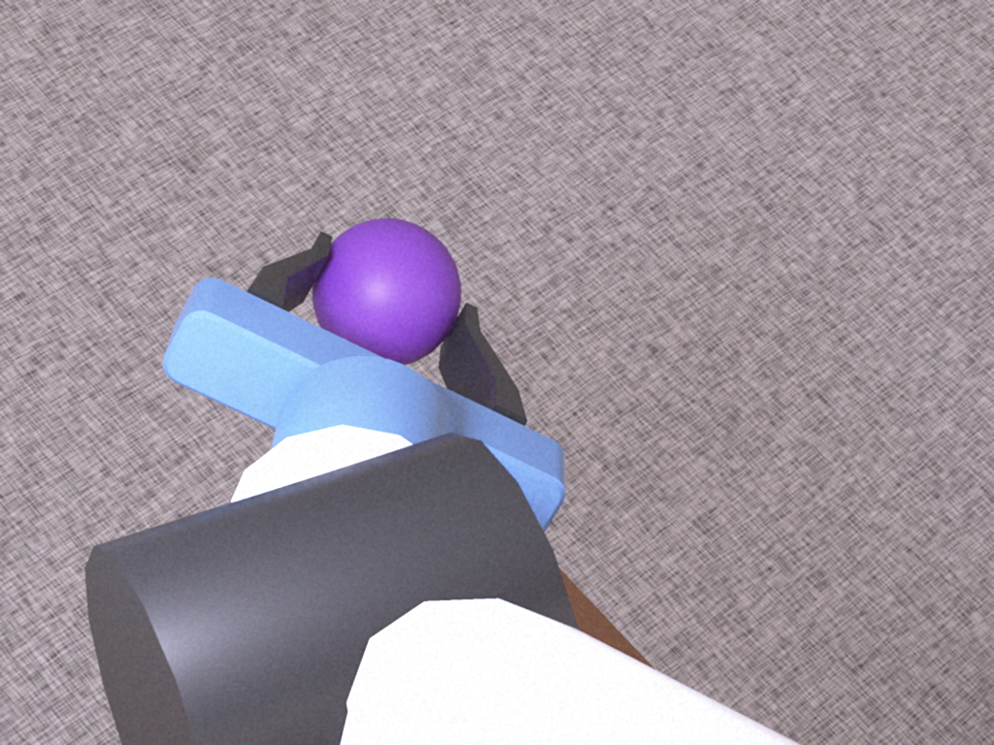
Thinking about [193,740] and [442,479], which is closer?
[193,740]

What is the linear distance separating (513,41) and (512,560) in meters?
1.733

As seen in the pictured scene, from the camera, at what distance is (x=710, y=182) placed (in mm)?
2319

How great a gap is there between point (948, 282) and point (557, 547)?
0.486 m

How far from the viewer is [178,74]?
2.285 metres

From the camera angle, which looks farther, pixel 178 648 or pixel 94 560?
pixel 94 560

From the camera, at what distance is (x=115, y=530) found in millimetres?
2018

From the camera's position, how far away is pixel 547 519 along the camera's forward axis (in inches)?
33.57

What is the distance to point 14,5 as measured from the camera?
7.538ft

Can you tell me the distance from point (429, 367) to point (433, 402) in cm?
133.6

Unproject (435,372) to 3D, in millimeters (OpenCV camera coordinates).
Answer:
(-53, 0, 2152)

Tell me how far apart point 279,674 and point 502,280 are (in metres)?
1.574

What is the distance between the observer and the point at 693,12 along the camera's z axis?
7.982 ft

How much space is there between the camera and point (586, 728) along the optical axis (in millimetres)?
632

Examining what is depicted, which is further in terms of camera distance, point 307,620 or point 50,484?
point 50,484

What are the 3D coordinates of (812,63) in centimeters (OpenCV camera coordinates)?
(30.7, -30.0, 242.2)

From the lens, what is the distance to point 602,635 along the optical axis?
1168mm

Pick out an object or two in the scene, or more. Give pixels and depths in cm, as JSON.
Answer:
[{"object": "ball", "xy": [388, 289], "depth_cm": 91.8}]
